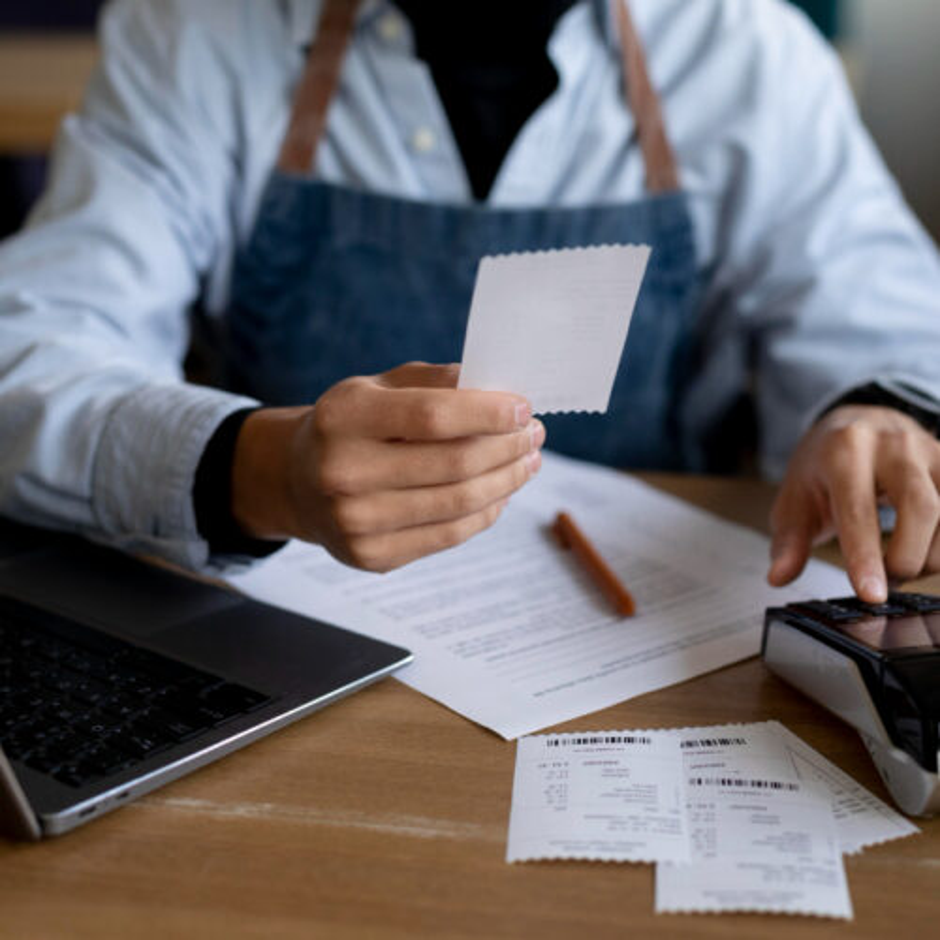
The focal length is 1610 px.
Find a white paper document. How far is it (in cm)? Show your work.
Location: (548, 606)
Endpoints: (243, 589), (841, 583)
Size in pixels = √((841 - 243)² + (589 - 583)²) = 598 px
Actual size ≈ 27.1 cm
Depth = focal length · actual size / size in pixels = 1610 · 27.1 / 598 = 73.0 cm
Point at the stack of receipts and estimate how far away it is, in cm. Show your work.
Location: (700, 816)
Endpoints: (516, 786), (914, 831)
Size in pixels = √((914 - 516)² + (831 - 786)²) = 401 px
Actual size ≈ 14.4 cm
Depth = focal length · actual size / size in pixels = 1610 · 14.4 / 401 = 57.8 cm
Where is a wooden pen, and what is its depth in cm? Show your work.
Location: (595, 564)
Endpoints: (557, 516), (632, 615)
Size in pixels = √((632 - 557)² + (615 - 516)²) = 124 px
Actual size ≈ 5.9 cm
Depth = focal length · actual size / size in pixels = 1610 · 5.9 / 124 = 76.6 cm
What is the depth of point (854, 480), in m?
0.713
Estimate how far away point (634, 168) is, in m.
0.989
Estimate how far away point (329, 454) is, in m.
0.635
